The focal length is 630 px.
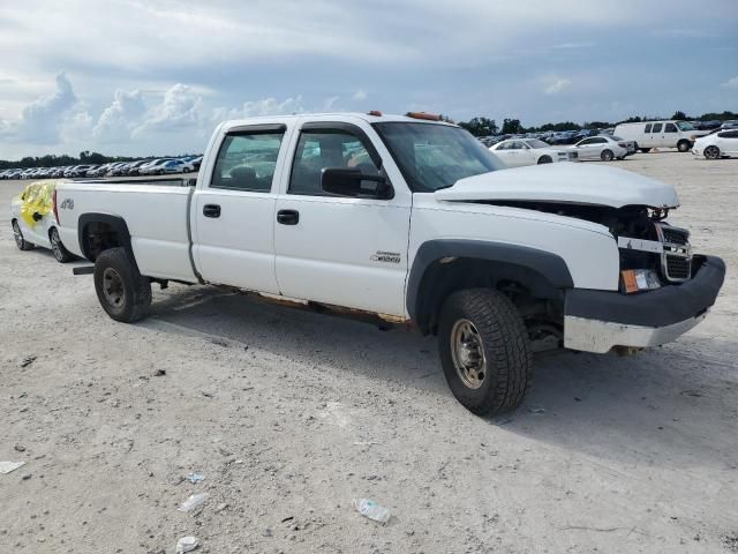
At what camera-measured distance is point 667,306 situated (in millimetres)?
3416

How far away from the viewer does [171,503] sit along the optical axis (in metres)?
3.19

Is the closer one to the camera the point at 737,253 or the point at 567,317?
the point at 567,317

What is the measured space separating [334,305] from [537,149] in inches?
988

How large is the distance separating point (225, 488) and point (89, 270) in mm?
4386

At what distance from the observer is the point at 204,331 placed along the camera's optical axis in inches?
243

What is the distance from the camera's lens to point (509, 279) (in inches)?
160

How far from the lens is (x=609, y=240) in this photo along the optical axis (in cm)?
340

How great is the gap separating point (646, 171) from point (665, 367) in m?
20.6

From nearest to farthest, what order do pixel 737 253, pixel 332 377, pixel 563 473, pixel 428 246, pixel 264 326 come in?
1. pixel 563 473
2. pixel 428 246
3. pixel 332 377
4. pixel 264 326
5. pixel 737 253

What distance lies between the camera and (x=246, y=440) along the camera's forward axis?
12.6ft

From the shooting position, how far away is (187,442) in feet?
12.6

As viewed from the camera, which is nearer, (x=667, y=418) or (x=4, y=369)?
(x=667, y=418)

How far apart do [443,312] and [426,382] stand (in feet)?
2.61

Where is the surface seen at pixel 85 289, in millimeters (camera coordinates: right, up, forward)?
(-3789, -162, 8438)

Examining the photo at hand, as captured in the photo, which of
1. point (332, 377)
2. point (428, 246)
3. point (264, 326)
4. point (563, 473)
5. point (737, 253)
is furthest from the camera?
point (737, 253)

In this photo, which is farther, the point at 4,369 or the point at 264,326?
the point at 264,326

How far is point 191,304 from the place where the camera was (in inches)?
287

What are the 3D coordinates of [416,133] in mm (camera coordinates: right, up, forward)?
(364, 1092, 4793)

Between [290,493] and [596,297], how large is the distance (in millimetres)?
1939

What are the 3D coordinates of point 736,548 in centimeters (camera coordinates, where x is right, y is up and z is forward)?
(158, -117, 271)

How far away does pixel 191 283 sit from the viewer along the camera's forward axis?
19.9ft

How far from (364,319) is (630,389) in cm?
194
